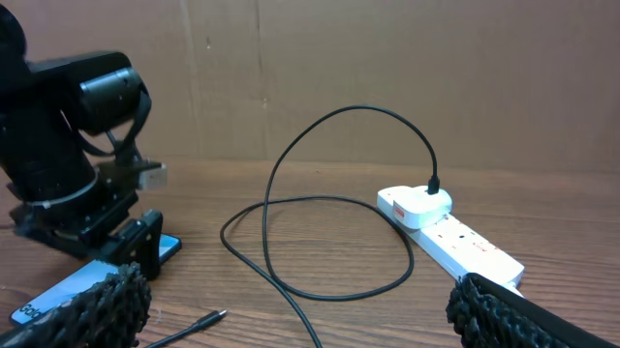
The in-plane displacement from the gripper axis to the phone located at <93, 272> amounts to 244 mm to the left and 179 mm down.
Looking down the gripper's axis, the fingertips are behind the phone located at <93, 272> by 201 mm.
